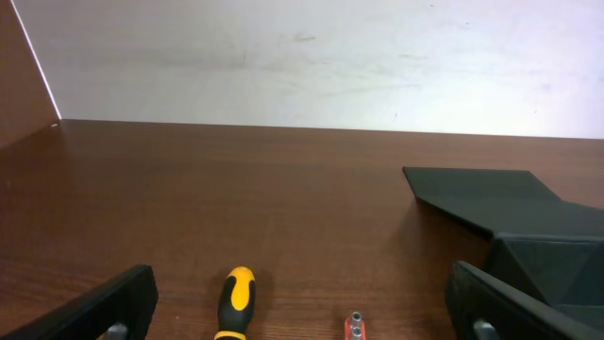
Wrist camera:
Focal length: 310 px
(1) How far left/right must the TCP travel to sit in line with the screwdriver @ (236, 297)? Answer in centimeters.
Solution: Best guess: 5.4 cm to the left.
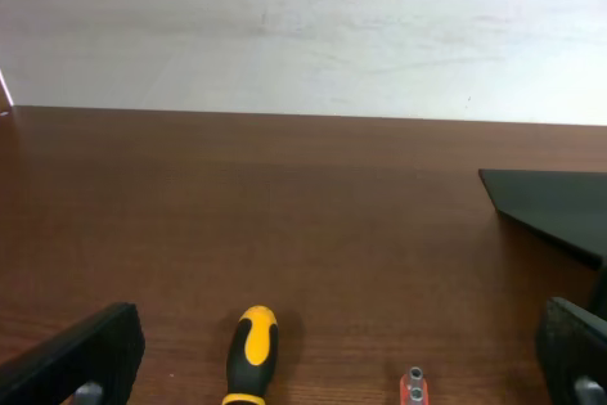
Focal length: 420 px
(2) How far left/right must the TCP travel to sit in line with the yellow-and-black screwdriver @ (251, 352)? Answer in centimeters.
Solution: Best guess: 5.3 cm to the left.
